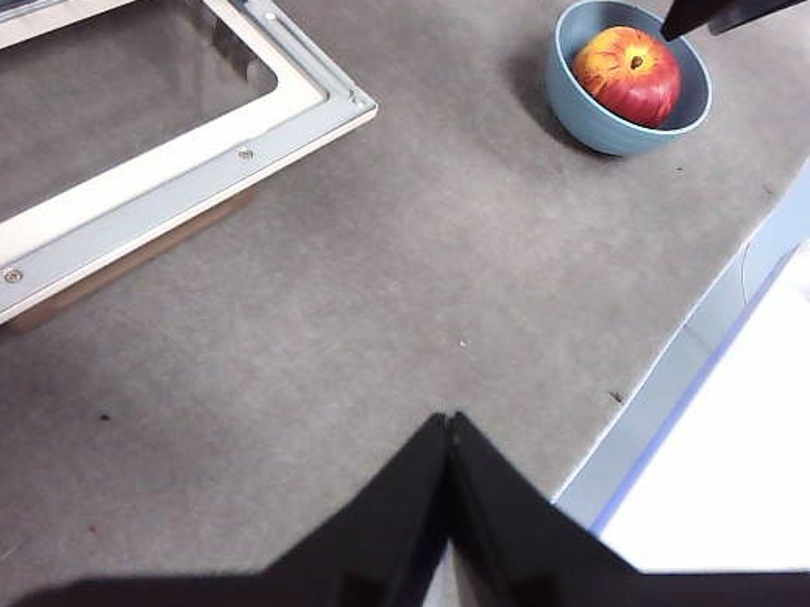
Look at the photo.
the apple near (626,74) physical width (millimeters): 74
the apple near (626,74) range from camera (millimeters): 468
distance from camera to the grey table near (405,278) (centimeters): 41.2
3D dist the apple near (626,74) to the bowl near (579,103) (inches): 1.5
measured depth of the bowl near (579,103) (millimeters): 460
